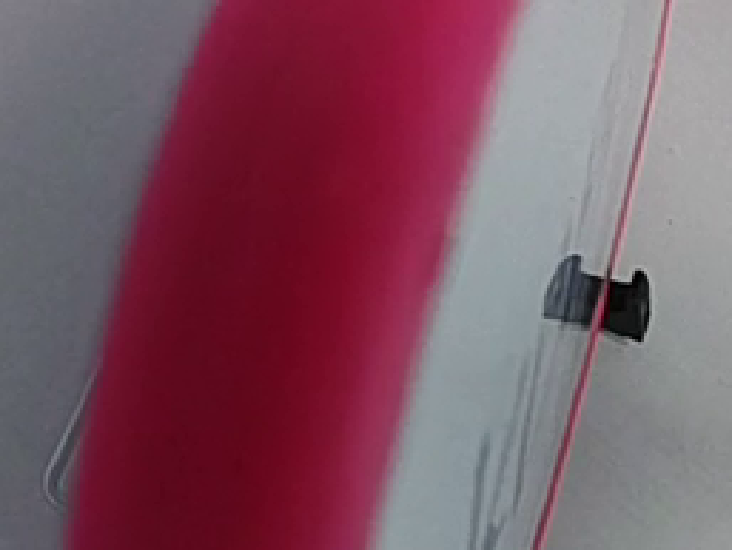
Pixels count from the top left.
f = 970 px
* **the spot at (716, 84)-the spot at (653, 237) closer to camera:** the spot at (653, 237)
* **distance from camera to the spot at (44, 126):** 0.34 m
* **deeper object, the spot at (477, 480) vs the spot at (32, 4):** the spot at (32, 4)
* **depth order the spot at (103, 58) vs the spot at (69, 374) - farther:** the spot at (103, 58)
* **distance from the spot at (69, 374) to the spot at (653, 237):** 0.24 m
